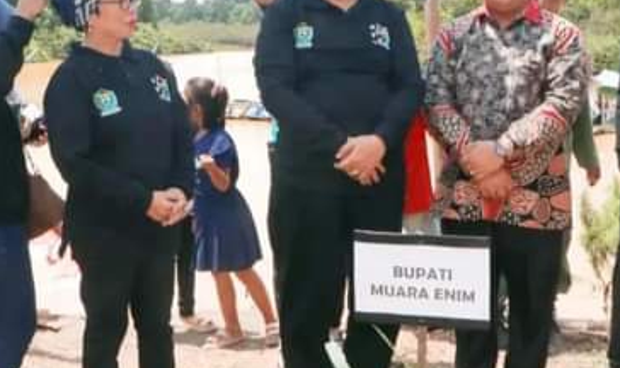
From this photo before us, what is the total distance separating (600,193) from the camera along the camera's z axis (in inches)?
593

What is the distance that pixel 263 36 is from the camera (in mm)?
3947

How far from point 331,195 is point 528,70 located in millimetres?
954

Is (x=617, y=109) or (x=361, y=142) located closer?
(x=361, y=142)

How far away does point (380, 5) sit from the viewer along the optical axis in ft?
13.1

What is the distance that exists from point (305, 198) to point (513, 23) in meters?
1.13

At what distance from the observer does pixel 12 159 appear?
3957mm

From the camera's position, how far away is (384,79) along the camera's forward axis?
400 cm

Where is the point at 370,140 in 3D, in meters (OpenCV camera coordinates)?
(0.22, -0.16, 3.75)

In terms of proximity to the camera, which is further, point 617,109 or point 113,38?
point 617,109

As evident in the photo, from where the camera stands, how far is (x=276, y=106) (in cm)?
386

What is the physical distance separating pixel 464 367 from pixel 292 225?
992 mm

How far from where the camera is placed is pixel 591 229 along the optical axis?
7349 mm

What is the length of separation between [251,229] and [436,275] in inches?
112

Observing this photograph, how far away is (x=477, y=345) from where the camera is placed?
4.27 meters

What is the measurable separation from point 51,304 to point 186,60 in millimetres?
33929

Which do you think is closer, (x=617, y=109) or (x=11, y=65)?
(x=11, y=65)

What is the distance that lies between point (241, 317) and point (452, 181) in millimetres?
2959

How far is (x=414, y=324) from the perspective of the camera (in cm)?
309

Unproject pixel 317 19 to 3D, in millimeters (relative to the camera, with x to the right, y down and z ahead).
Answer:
(30, -631, 3914)

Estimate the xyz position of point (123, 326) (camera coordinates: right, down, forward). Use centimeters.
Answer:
(-70, 54, 386)
